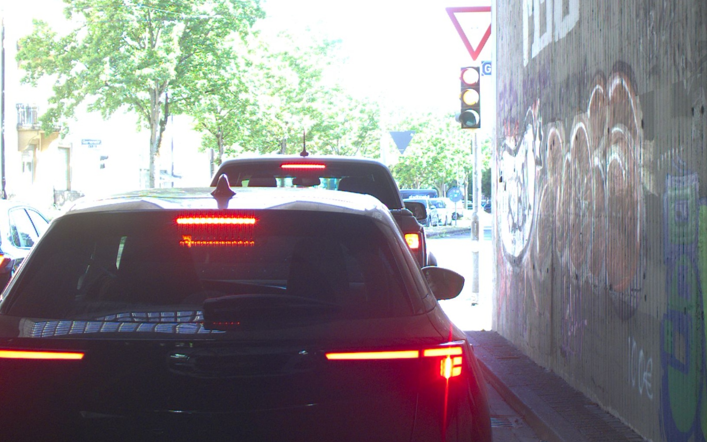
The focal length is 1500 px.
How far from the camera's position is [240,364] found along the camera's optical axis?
4.34 meters

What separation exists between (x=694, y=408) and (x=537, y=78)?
6.26m

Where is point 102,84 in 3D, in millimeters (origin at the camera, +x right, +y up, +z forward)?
(-9531, 5161, 56945)

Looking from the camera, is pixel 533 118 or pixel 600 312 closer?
pixel 600 312

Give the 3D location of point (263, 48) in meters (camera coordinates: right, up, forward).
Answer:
(-4.02, 7.65, 67.09)

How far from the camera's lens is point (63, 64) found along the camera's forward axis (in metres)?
55.4

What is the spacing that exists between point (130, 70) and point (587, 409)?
149ft

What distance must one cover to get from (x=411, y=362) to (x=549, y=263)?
27.8 ft

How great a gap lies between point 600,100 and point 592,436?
8.30 ft

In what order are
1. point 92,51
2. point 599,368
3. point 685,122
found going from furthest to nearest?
point 92,51
point 599,368
point 685,122

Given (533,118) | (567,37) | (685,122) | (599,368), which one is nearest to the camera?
(685,122)

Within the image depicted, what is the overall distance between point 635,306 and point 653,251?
61 cm

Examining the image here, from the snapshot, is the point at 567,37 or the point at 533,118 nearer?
the point at 567,37

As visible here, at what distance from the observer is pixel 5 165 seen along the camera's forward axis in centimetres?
6013

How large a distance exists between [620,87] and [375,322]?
5605 millimetres

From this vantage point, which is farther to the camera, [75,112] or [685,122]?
[75,112]

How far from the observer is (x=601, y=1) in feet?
33.6

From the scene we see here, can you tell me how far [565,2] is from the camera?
11.7 metres

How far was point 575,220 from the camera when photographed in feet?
37.4

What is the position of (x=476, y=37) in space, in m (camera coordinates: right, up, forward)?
(1.61, 2.38, 19.63)

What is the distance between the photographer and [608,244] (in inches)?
395

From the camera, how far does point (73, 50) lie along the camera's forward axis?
183 ft

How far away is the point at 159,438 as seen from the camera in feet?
14.2
